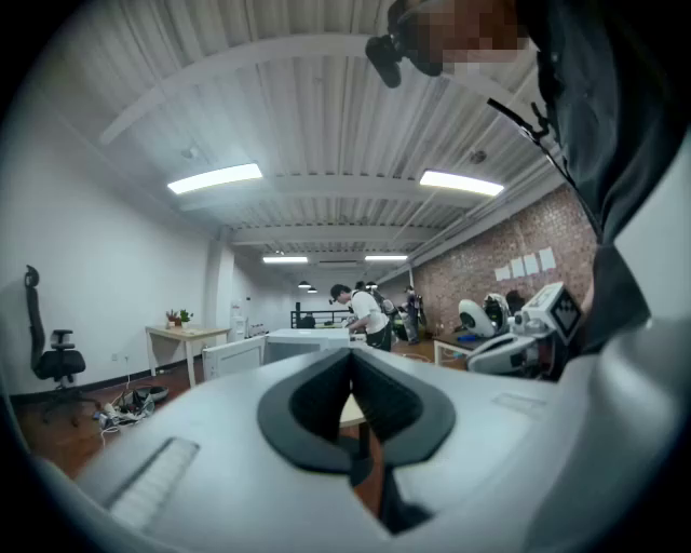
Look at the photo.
By my estimate, pixel (474,326) is one hundred eleven centimetres from the camera.
The range from the camera to pixel (298,181) is one hundred ninety-seven centimetres.
Between pixel (285,234) and pixel (320,176), the greater distance from the camera belongs to pixel (285,234).
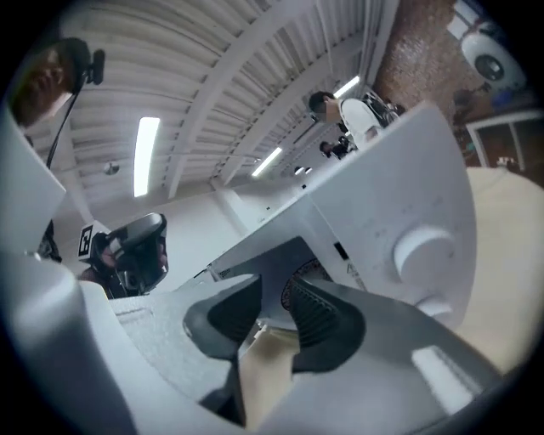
By my estimate, pixel (191,223) is two hundred forty-five centimetres from the camera.
The range from the camera to pixel (189,123) is one hundred thirty-three centimetres.
Between pixel (170,222) and pixel (242,223), the greater distance from the camera belongs to pixel (242,223).
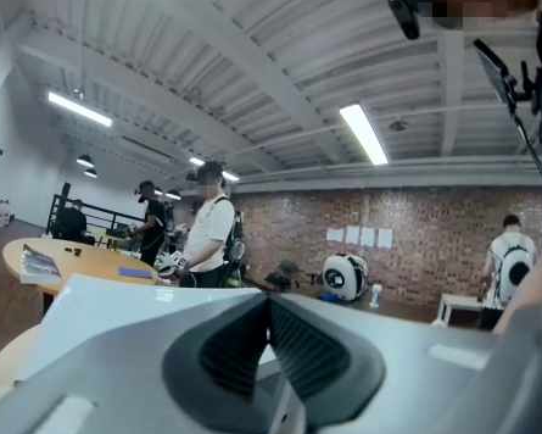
By my estimate, pixel (302,178) is three hundred sixty-seven centimetres from the camera.
The range from the camera to pixel (190,101) is two hundred twenty-six centimetres.
Between pixel (262,110) and pixel (308,235), the greater distance from the camera belongs to pixel (308,235).
